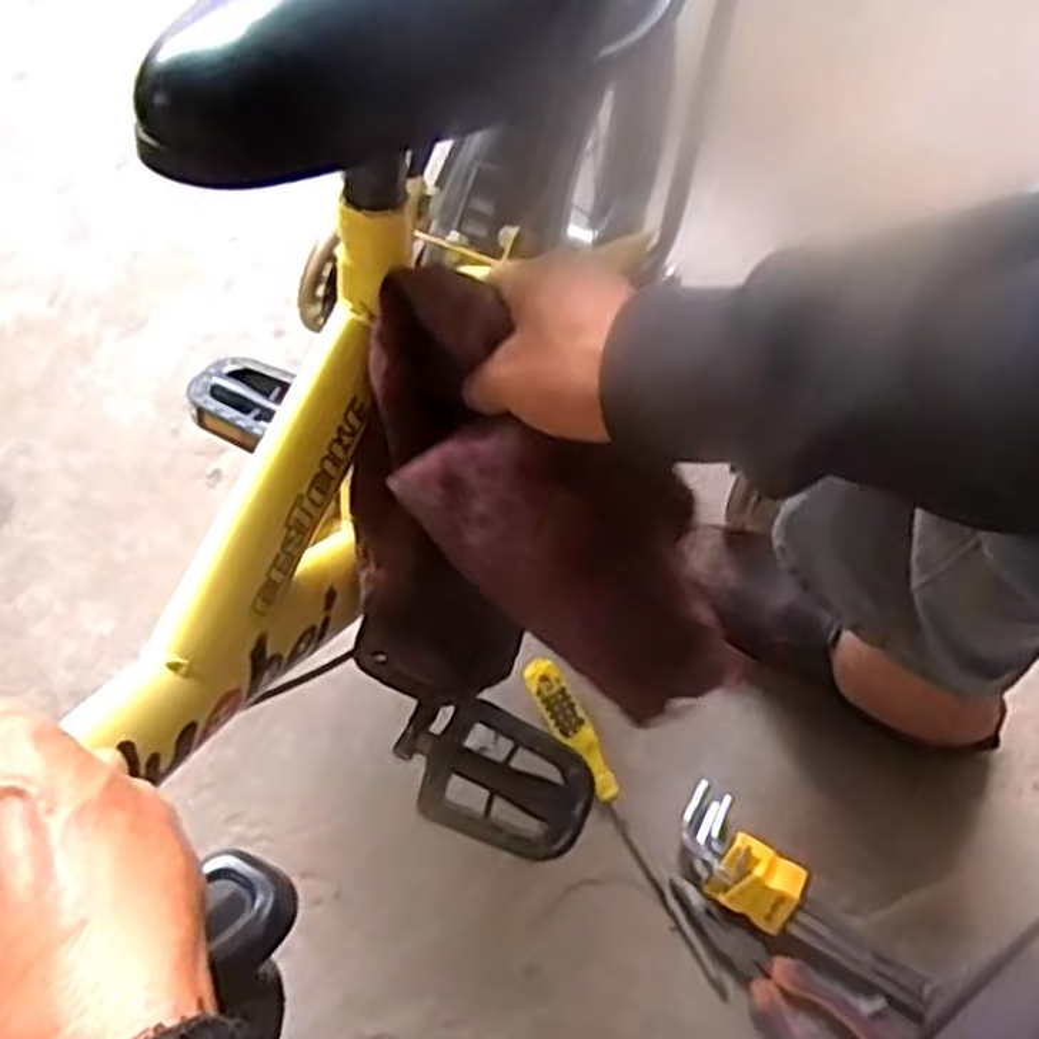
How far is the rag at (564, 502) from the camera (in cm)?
46.7
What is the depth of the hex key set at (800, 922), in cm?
68.7
